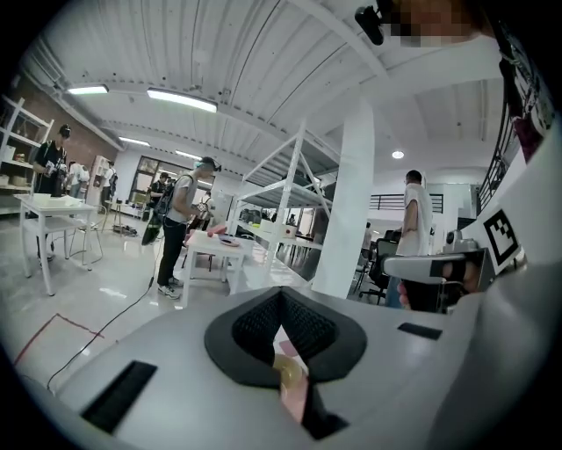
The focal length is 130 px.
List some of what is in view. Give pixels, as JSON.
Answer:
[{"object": "plate", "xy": [294, 395]}]

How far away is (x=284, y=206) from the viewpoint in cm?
90.0

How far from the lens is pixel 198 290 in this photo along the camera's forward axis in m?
1.52

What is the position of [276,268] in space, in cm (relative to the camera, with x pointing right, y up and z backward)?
(-1.6, -53.9, -148.7)

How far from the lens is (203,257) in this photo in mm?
2694

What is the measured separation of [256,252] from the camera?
197.4cm

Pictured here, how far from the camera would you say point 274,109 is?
178.7cm

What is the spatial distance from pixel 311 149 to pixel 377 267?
6.233 feet

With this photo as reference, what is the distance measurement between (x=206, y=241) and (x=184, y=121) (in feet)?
10.11

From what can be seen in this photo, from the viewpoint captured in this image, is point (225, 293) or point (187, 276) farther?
point (225, 293)

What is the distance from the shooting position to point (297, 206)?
1773 mm

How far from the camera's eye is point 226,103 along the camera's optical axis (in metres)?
1.73

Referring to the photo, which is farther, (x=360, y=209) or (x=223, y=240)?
(x=223, y=240)

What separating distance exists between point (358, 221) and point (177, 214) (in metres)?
1.70

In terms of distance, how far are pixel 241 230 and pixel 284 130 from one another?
13.464 feet

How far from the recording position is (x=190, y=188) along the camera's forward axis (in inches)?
47.91

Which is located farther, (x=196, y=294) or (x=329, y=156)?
(x=196, y=294)

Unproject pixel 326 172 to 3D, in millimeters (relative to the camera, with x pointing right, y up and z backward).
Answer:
(561, 571, -1425)
